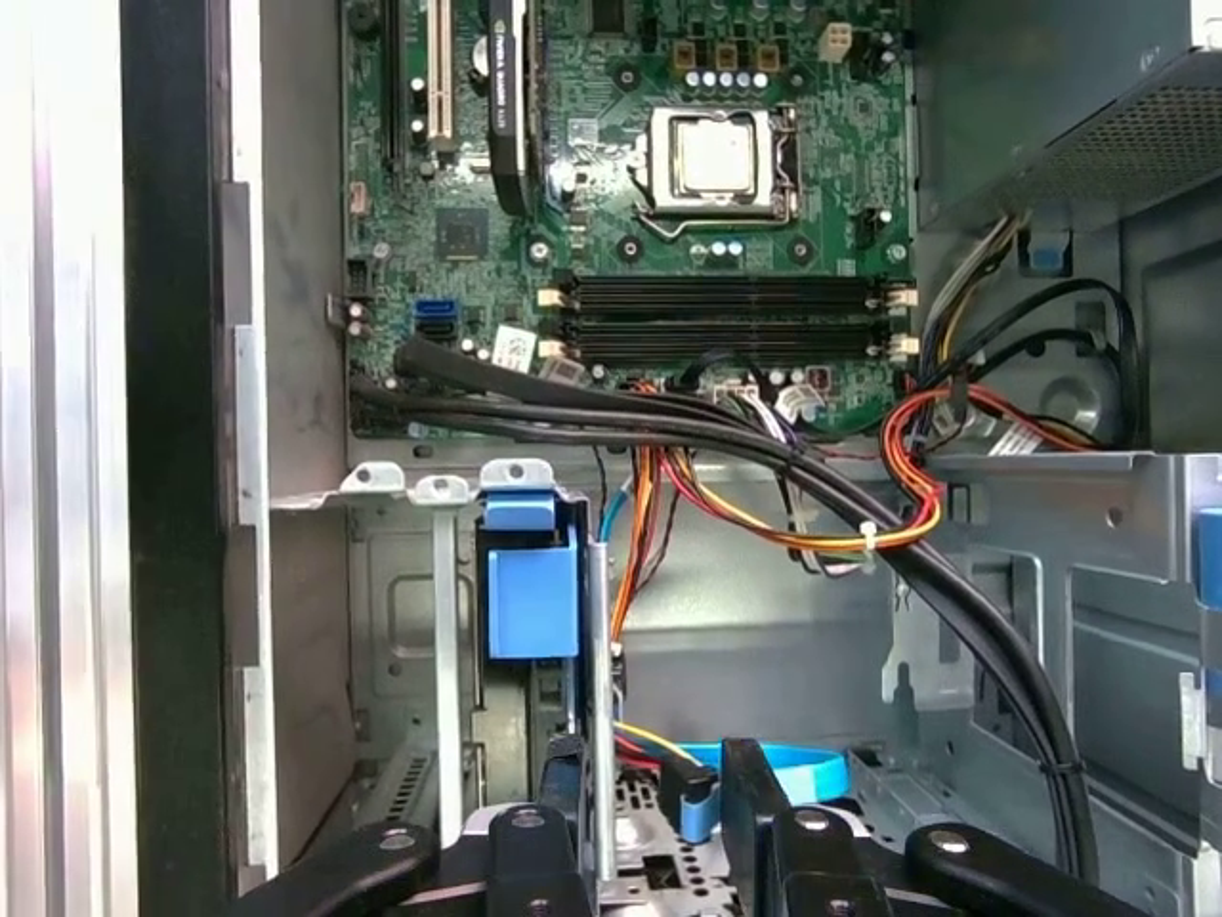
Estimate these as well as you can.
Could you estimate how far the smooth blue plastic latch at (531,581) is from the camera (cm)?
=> It's about 18.1 cm away.
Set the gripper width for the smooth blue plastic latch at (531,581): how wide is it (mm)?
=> My estimate is 21 mm.
